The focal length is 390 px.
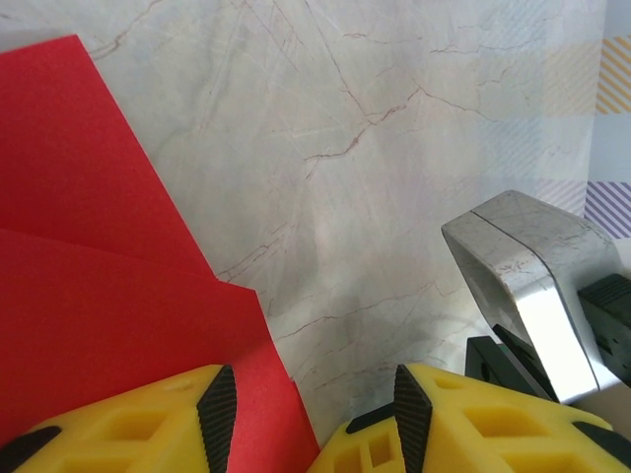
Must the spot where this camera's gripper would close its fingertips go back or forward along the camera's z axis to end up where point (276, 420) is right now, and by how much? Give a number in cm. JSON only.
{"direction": "forward", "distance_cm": 2.0}

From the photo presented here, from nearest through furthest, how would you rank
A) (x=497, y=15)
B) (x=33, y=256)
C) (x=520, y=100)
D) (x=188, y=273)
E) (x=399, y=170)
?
(x=33, y=256) → (x=188, y=273) → (x=399, y=170) → (x=497, y=15) → (x=520, y=100)

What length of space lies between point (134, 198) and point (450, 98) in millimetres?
144

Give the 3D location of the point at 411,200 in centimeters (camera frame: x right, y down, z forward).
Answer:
(4.1, -1.5, 15.5)

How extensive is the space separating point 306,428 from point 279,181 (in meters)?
0.080

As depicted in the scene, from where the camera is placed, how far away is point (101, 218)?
0.230ft

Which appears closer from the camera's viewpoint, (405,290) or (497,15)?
(405,290)

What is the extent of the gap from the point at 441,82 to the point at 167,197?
0.425 feet

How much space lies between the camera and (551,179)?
327 millimetres

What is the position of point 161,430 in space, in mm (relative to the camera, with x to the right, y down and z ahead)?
(-24, 31, 62)

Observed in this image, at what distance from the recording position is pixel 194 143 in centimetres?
8.3

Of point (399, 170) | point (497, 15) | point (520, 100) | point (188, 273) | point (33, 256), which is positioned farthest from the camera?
point (520, 100)

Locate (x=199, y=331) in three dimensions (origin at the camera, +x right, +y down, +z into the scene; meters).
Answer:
(-0.025, 0.021, 0.088)

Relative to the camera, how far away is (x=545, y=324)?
0.264 feet

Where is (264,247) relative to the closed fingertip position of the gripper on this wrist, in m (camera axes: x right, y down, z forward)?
(-0.013, -0.033, 0.009)

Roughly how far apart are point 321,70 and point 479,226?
0.060 m

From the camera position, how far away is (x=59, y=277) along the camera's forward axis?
6.6 cm

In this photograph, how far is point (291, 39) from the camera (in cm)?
9.9

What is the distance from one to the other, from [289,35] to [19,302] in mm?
83

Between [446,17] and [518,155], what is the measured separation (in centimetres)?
13.0

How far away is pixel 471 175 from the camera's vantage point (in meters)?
0.198

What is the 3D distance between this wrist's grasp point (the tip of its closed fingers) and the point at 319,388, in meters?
0.039

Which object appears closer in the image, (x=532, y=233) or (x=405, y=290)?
(x=532, y=233)

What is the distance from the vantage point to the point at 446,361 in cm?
20.9

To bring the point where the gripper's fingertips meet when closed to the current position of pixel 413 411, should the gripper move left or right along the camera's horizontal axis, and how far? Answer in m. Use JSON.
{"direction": "right", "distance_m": 0.021}

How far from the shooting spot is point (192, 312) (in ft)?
0.283

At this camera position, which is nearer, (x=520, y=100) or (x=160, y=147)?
(x=160, y=147)
